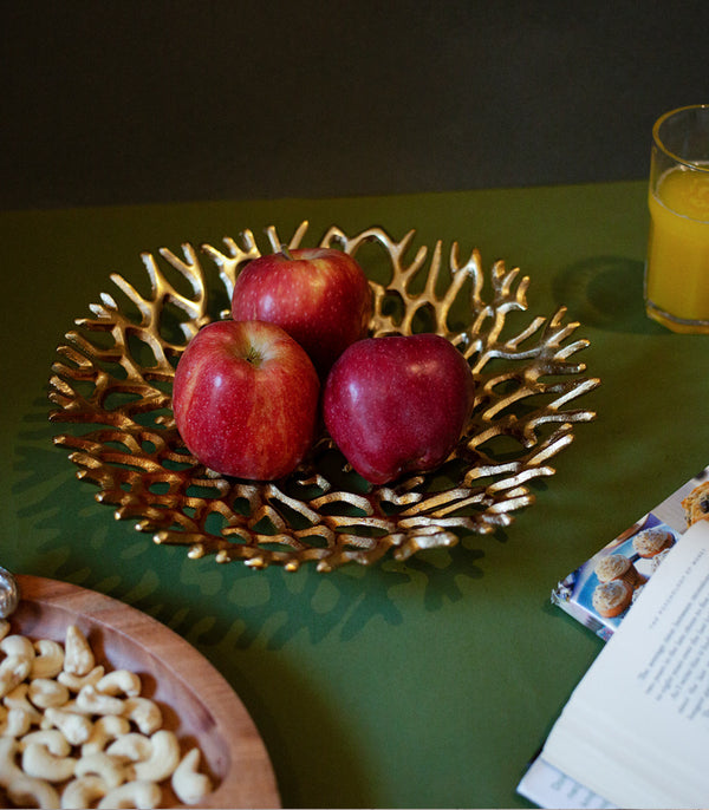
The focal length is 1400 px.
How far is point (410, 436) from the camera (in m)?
0.676
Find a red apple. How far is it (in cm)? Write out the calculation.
Location: (246, 399)
Edges: (220, 321), (272, 479)
Span in pixels = √((272 − 220)² + (479 − 321)²) = 166 px
Real span ≈ 8.1 cm
Depth = focal length × real span ÷ span in pixels = 1400 × 8.1 ÷ 166 = 68.3 cm
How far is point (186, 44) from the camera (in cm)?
95.8
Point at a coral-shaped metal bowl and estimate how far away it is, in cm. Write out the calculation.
Location: (324, 487)
Edges: (50, 416), (593, 387)
Span in pixels = √((593 − 50)² + (416 − 387)²) = 544 px
Real span ≈ 28.2 cm
Depth = focal length × real span ÷ span in pixels = 1400 × 28.2 ÷ 544 = 72.6 cm
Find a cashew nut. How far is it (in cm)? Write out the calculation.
Location: (160, 758)
Edges: (145, 781), (174, 733)
Span in pixels = √((174 − 145)² + (781 − 733)²) = 56 px
Real span ≈ 2.3 cm
Depth = focal length × real span ÷ span in pixels = 1400 × 2.3 ÷ 56 = 57.5 cm
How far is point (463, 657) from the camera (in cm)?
64.7
